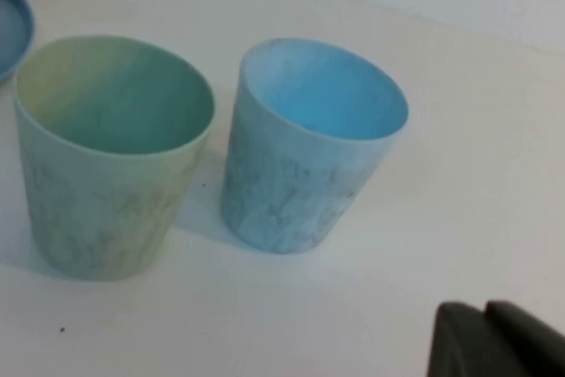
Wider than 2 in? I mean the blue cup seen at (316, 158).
Yes.
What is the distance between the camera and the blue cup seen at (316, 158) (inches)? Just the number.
10
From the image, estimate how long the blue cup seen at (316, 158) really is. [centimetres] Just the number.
10
